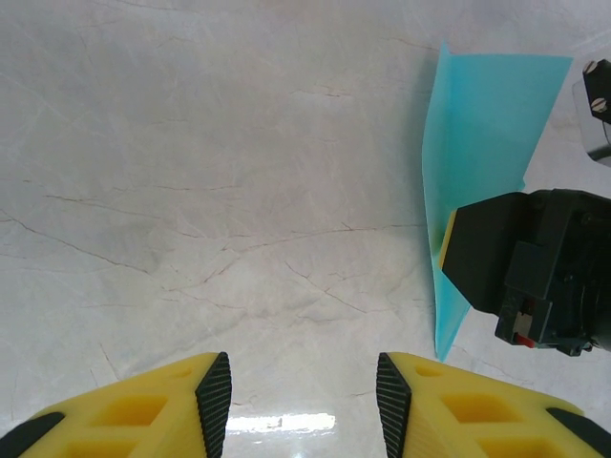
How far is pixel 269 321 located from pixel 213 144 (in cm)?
9.8

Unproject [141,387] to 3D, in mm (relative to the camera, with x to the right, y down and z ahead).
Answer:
(-30, 30, 71)

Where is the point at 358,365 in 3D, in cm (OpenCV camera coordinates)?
(3.5, 8.2, 22.5)

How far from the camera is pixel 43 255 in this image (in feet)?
0.537

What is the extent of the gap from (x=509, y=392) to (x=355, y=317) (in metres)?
0.159

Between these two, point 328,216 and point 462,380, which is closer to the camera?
point 462,380

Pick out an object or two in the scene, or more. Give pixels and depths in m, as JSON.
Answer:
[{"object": "plane", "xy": [477, 124], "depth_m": 0.240}]

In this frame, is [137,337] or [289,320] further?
[289,320]

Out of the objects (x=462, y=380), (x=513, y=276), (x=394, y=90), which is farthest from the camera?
(x=394, y=90)

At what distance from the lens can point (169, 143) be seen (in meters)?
0.186

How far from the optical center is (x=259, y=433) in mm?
200

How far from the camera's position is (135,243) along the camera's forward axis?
179 millimetres

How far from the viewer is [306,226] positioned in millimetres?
214

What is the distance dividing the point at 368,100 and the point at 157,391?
0.682 feet

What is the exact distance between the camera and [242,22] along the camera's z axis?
0.201 m

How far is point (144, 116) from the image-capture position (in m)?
0.181

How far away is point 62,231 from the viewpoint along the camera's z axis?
16.7cm

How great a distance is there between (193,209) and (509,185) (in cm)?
19.2
